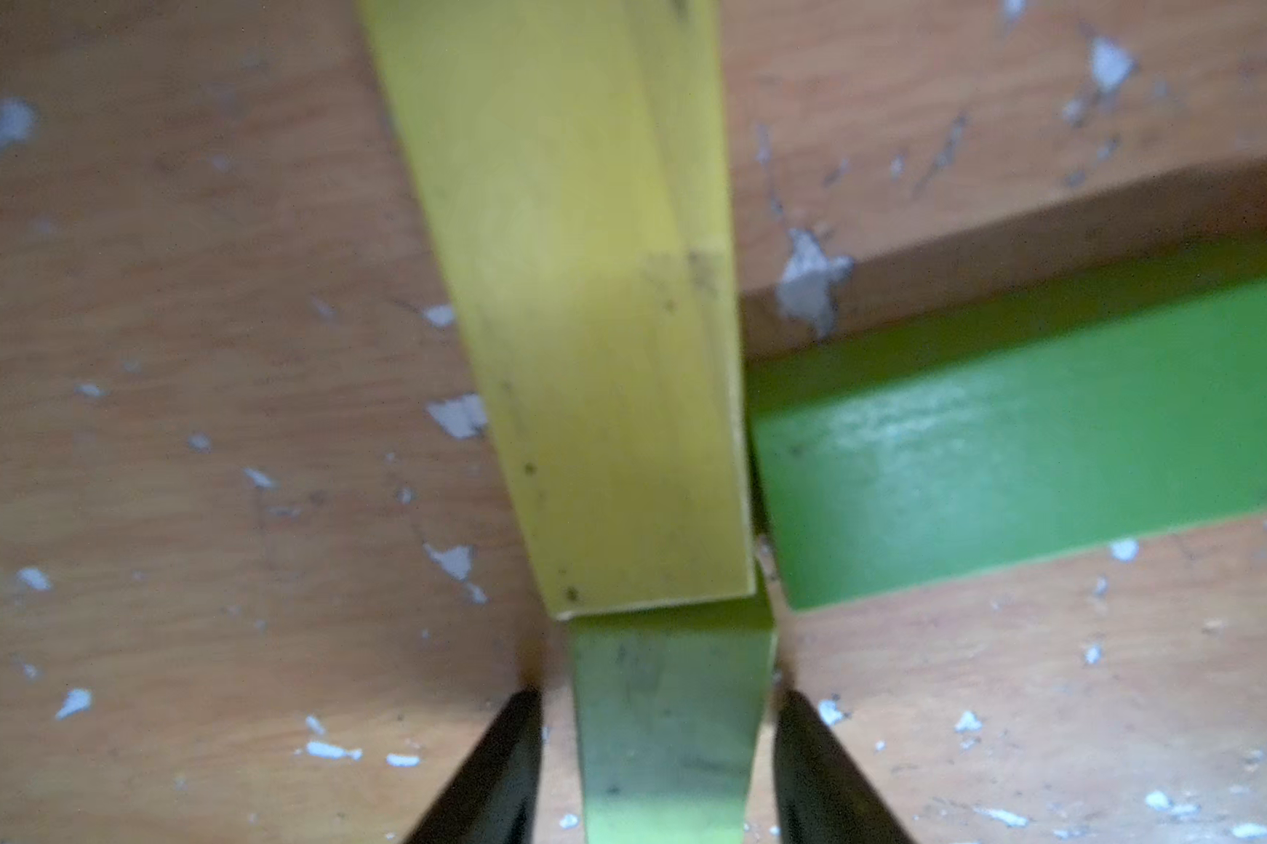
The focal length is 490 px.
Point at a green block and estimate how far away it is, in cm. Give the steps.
Pixel: (662, 722)
Edge pixels: (578, 743), (757, 729)
Span in the image = √((757 − 578)² + (743 − 729)²) = 180 px
Physical span ≈ 2.7 cm
Depth = focal length × physical span ÷ span in the image = 490 × 2.7 ÷ 180 = 7.3 cm
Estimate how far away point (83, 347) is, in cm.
6.3
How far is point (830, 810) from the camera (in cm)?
6.8
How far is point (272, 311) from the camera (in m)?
0.06
